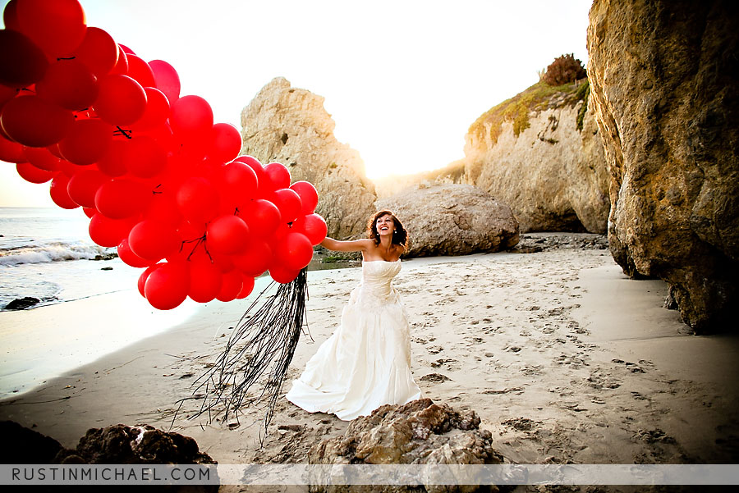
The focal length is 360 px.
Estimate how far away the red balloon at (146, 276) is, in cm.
194.5
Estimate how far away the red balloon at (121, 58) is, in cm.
149.0
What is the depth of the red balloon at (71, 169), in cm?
174.8
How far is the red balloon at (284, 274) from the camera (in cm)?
196.1
